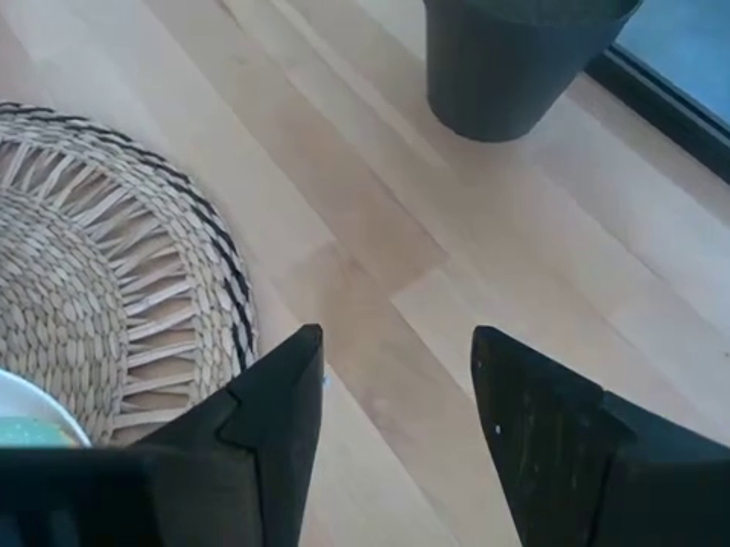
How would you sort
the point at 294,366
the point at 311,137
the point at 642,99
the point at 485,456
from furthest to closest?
the point at 642,99
the point at 311,137
the point at 485,456
the point at 294,366

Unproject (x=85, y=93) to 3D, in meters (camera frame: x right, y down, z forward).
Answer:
(-0.188, -0.122, 0.326)

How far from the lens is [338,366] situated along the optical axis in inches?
9.88

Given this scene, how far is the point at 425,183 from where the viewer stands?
0.311m

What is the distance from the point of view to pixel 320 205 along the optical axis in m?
0.297

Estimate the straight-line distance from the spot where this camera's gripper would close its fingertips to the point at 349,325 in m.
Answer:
0.154

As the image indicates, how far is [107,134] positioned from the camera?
0.306m

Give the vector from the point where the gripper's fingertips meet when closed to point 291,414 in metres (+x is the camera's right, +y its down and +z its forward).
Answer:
(-0.019, 0.003, -0.037)

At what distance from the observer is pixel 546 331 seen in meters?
0.269

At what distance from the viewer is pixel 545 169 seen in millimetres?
323

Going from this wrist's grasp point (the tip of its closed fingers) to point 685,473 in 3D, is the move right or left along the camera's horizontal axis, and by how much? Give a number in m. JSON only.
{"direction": "right", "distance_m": 0.023}

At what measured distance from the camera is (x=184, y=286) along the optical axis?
261mm

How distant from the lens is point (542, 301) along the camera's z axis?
0.909 ft

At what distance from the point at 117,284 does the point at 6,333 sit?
0.185 ft

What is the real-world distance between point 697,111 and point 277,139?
28.4 cm

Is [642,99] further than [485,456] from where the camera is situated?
Yes

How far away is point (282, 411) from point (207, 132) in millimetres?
288

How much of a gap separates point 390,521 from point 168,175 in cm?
22.7

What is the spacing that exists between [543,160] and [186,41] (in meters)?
0.269

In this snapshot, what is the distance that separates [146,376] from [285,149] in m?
0.161

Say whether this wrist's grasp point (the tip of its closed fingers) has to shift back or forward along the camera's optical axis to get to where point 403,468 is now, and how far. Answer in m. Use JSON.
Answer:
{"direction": "forward", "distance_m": 0.121}

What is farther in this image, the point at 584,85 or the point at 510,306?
the point at 584,85

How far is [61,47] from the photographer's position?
1.130 ft

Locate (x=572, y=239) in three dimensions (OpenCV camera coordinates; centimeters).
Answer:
(12.5, -2.1, 29.9)

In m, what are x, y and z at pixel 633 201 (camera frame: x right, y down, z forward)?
(0.171, -0.046, 0.316)

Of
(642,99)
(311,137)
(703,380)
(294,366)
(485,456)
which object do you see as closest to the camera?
(294,366)

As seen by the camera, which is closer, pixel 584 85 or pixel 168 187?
pixel 168 187
